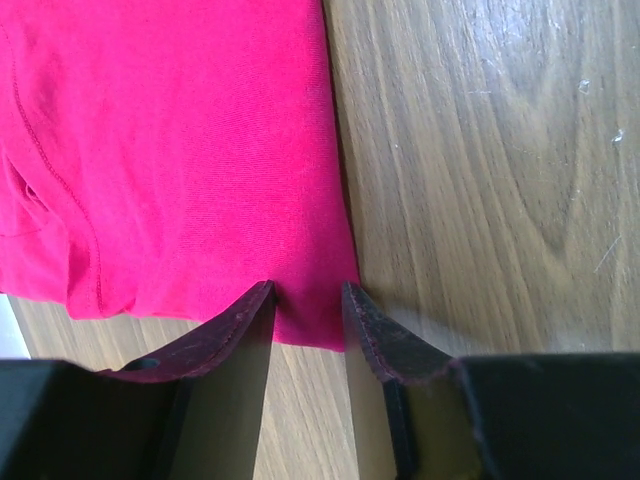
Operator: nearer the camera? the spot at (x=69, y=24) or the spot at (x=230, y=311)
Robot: The spot at (x=230, y=311)
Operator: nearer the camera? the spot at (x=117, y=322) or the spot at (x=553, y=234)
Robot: The spot at (x=553, y=234)
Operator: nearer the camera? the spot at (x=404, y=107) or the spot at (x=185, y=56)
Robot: The spot at (x=404, y=107)
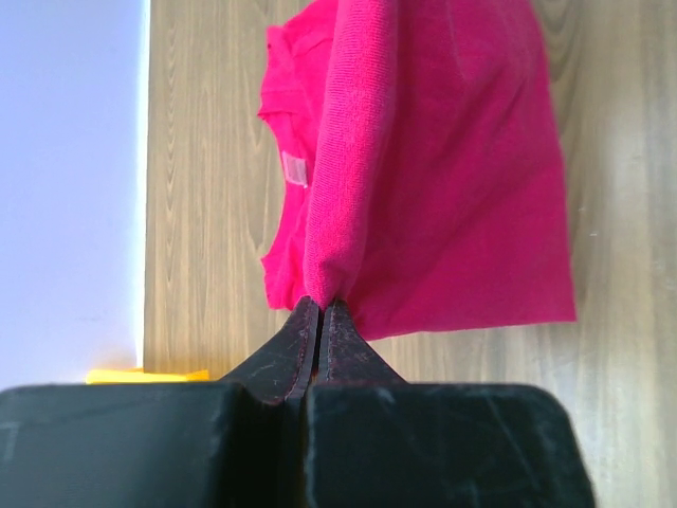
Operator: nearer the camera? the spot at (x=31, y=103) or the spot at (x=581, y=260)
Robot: The spot at (x=581, y=260)
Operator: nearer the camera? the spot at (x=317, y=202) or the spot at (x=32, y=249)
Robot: The spot at (x=317, y=202)
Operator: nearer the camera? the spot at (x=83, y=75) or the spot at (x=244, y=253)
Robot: The spot at (x=244, y=253)
